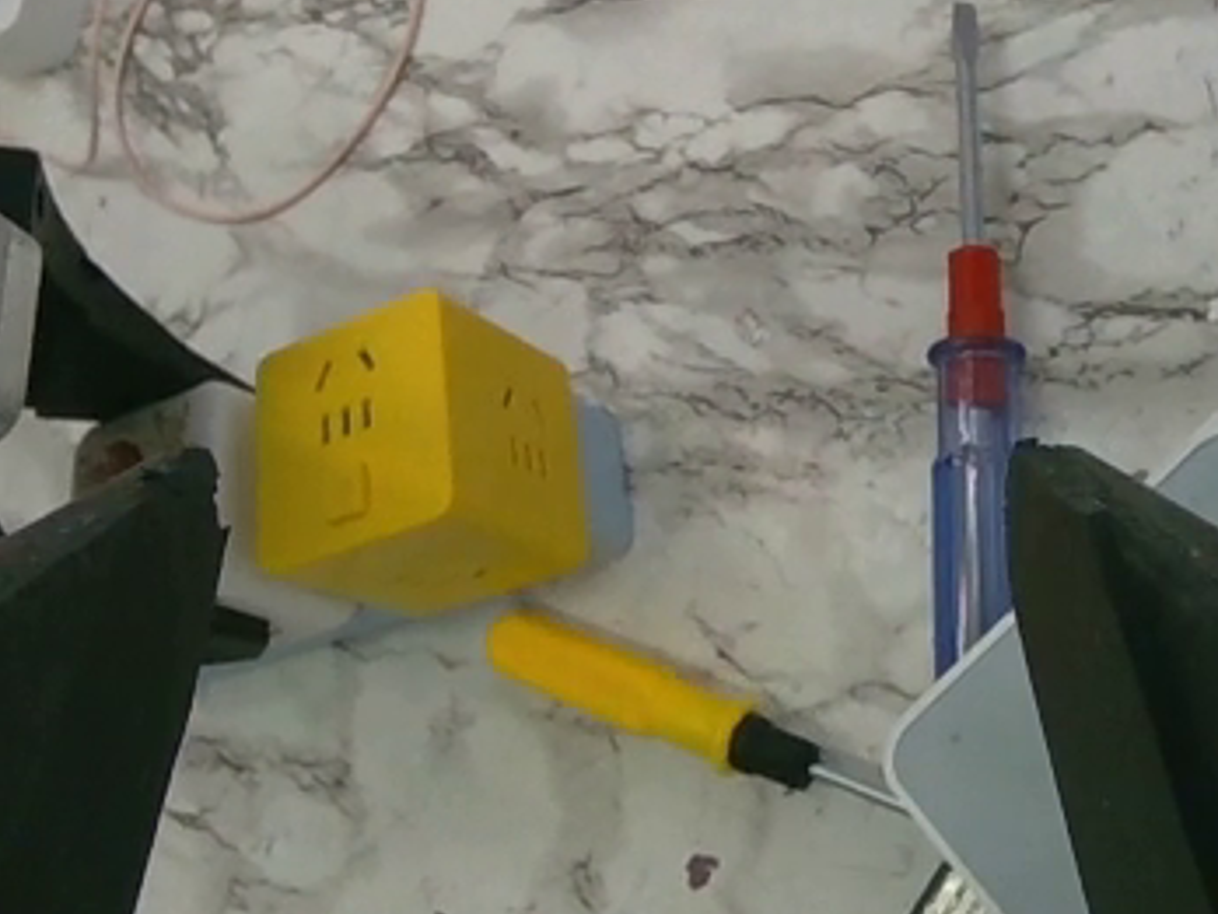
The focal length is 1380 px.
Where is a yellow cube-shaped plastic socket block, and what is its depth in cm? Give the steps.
Pixel: (418, 428)
Opposite edges: (257, 451), (575, 451)
Apparent size = 575 − 257 = 318 px
Physical size ≈ 7.9 cm
Depth = focal length × physical size ÷ apparent size = 1380 × 7.9 ÷ 318 = 34.3 cm
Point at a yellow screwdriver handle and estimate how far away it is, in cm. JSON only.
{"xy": [540, 653], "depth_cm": 36.6}
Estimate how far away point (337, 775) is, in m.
0.401
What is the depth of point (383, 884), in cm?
38.2
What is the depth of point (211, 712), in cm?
43.2
